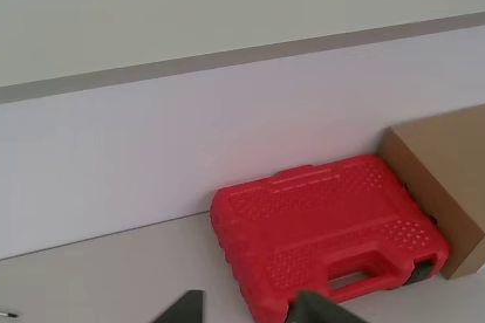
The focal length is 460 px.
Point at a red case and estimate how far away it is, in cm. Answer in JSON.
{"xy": [308, 226], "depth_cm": 60.8}
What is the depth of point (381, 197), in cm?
63.6
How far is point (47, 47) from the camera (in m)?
0.387
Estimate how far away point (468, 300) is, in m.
0.609
